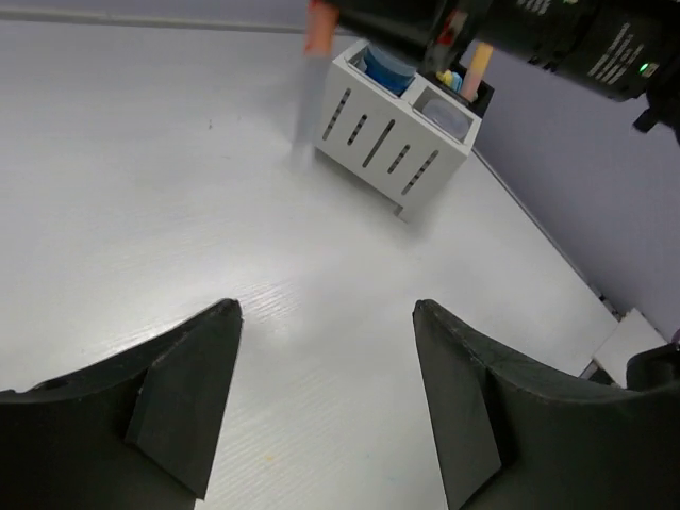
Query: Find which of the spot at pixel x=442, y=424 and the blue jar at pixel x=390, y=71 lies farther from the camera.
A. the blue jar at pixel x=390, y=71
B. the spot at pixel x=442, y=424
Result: A. the blue jar at pixel x=390, y=71
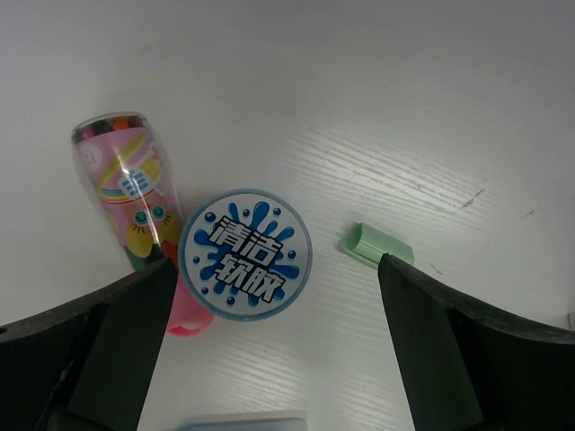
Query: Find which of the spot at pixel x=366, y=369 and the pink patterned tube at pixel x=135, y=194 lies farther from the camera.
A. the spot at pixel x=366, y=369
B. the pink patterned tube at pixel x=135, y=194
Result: A. the spot at pixel x=366, y=369
